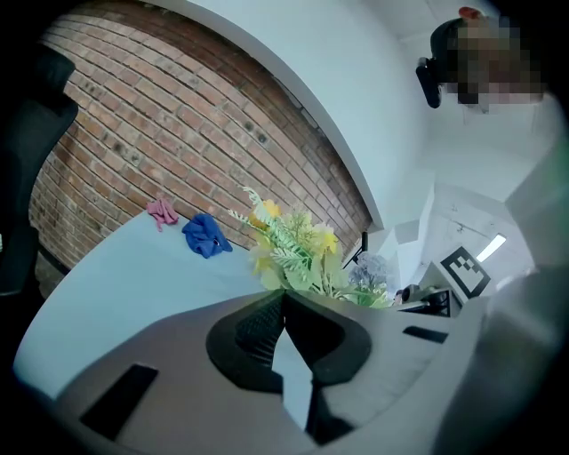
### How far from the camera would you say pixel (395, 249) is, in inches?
roughly 43 inches

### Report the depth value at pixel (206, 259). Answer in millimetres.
roughly 357 millimetres

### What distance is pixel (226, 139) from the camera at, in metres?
roughly 0.43 metres

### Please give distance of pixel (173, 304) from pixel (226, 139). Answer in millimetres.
roughly 529 millimetres

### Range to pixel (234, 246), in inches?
roughly 22 inches

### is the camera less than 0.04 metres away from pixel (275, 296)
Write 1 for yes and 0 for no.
0

